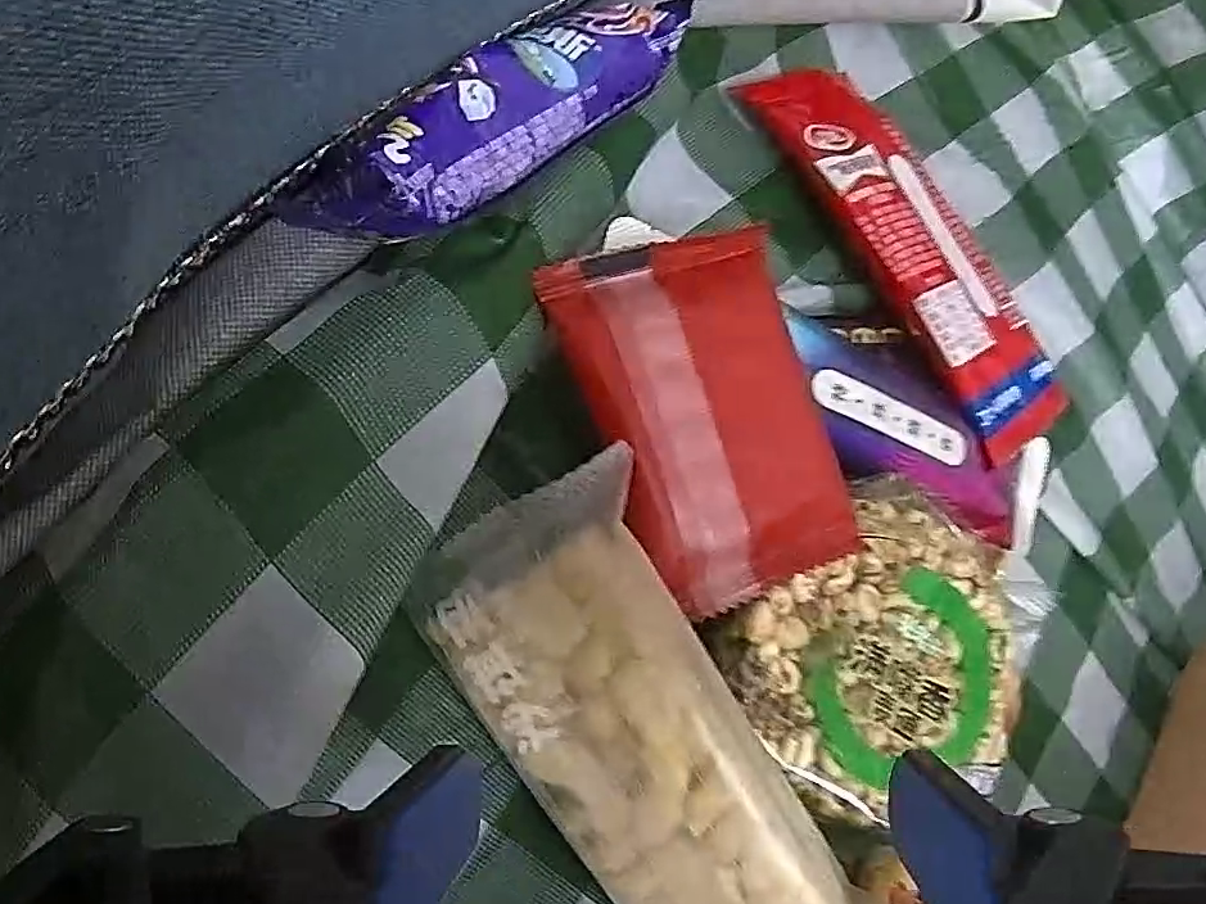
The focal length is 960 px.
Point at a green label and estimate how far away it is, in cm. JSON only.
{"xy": [897, 669], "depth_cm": 22.8}
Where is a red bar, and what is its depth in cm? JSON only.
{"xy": [897, 245], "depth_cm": 26.9}
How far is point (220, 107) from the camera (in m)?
0.106
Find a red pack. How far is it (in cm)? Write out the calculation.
Location: (704, 412)
Opposite edges: (645, 250), (757, 592)
Apparent size = sqrt((757 - 645)**2 + (592 - 250)**2) = 360 px
Physical size ~ 7.9 cm
Distance from the camera = focal length * physical size / apparent size = 960 * 7.9 / 360 = 21.1 cm
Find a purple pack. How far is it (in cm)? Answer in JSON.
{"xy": [498, 123], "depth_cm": 18.0}
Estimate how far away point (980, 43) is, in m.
0.341
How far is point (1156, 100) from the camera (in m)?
0.411
